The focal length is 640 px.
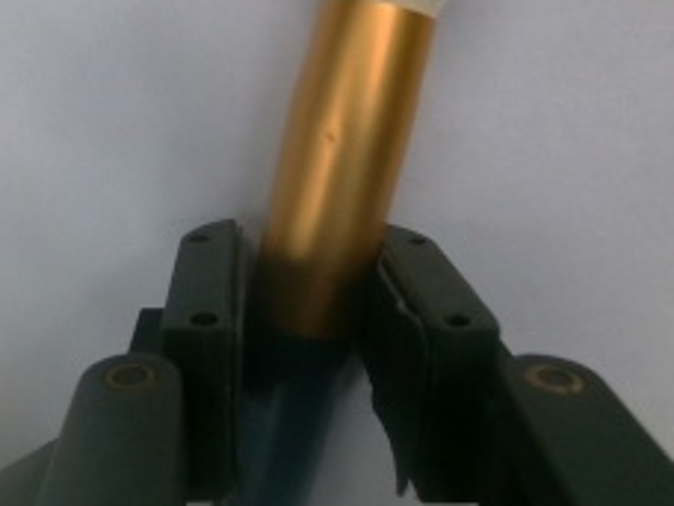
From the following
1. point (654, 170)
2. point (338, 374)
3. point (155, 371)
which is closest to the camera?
point (155, 371)

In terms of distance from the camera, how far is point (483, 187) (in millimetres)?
109

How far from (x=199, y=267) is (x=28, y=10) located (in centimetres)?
5.4

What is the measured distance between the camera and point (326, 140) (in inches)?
3.00

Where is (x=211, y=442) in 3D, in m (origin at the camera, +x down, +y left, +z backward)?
(0.021, 0.014, -0.070)

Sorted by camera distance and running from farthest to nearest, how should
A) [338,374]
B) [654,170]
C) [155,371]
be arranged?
[654,170] > [338,374] > [155,371]

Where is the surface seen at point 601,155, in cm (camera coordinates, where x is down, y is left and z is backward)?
(-1.6, -4.2, -11.0)

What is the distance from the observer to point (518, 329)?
11.5 centimetres

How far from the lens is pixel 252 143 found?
4.08 inches

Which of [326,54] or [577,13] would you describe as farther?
[577,13]

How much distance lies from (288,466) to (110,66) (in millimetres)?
67

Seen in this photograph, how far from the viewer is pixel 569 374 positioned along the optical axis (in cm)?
7.2

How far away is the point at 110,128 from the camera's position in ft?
0.329

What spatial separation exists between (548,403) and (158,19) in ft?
0.254

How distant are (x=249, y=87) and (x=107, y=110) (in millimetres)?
23

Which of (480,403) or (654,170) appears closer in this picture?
(480,403)

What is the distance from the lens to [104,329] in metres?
0.108

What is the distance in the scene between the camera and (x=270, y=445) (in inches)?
3.44

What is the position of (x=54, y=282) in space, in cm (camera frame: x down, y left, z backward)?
(0.5, 4.9, -10.5)

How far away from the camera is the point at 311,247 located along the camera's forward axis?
8.0 centimetres

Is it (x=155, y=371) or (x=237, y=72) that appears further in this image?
(x=237, y=72)

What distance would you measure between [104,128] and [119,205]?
1.3 centimetres

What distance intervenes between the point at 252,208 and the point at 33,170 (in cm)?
3.7
